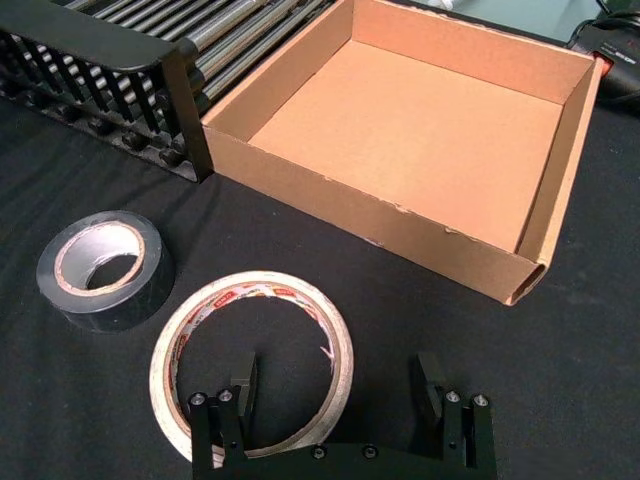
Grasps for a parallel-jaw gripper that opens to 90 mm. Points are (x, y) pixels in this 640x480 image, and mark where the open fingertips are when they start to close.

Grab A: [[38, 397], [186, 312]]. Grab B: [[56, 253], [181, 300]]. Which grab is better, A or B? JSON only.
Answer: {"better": "B", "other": "slips"}

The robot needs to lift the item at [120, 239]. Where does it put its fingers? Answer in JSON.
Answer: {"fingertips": [[30, 275], [199, 244]]}

